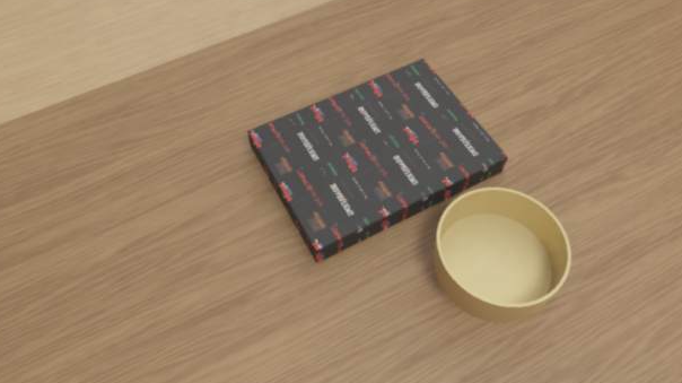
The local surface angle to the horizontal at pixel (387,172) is 0°.
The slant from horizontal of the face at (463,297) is 87°.
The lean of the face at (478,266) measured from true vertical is 90°.
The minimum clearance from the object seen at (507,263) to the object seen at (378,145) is 21 mm.
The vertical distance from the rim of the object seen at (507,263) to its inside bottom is 37 mm.
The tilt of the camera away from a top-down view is 32°.
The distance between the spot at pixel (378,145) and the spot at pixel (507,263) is 156 mm.
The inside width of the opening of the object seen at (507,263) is 103 mm.
